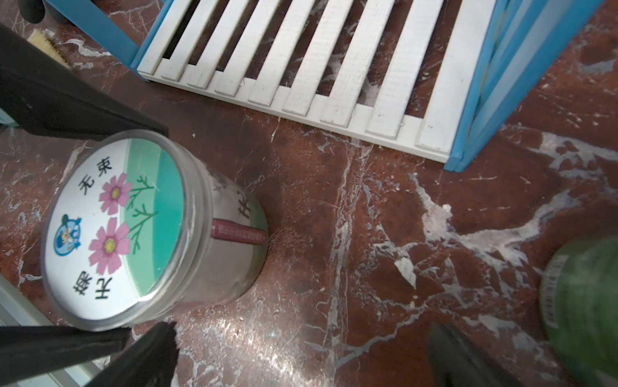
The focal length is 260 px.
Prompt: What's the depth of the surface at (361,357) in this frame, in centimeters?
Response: Approximately 16cm.

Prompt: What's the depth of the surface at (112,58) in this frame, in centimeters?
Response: Approximately 28cm.

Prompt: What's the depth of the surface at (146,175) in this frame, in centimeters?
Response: Approximately 12cm.

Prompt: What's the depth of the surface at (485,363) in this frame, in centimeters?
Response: Approximately 8cm.

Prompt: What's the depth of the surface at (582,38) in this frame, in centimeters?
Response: Approximately 17cm.

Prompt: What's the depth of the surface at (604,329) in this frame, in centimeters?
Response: Approximately 10cm.

